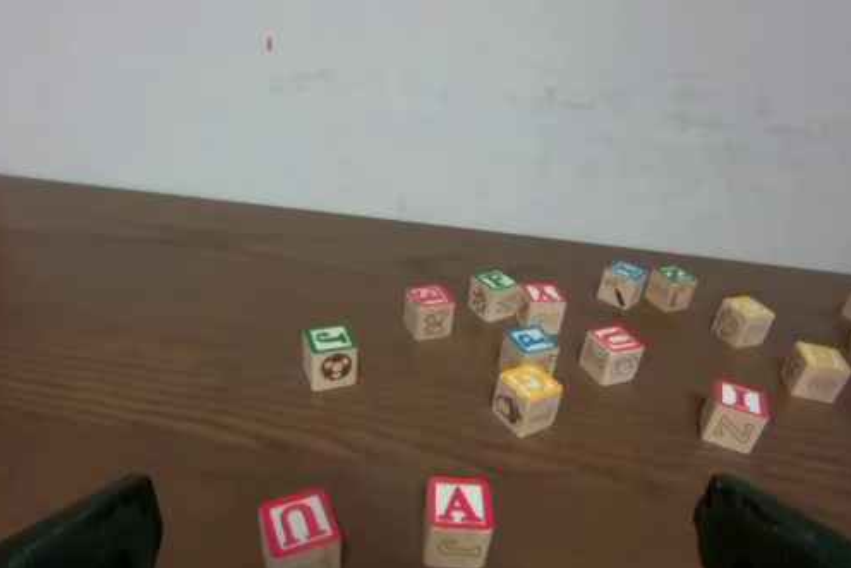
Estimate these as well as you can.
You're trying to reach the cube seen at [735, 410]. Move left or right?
For the cube seen at [735, 410], it's right.
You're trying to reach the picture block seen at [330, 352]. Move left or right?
For the picture block seen at [330, 352], it's left.
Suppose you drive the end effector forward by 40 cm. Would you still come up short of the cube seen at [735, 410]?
no
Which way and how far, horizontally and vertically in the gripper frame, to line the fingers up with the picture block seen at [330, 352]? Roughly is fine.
Move 6 cm to the left and 11 cm down.
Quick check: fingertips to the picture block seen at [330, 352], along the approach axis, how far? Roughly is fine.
24 cm in the pointing direction.
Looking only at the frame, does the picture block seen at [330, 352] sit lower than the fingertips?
No.
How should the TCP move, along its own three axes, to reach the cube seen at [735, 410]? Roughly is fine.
In the end effector's own frame, reaching the cube seen at [735, 410] takes a move of 19 cm to the right, 14 cm down and 21 cm forward.
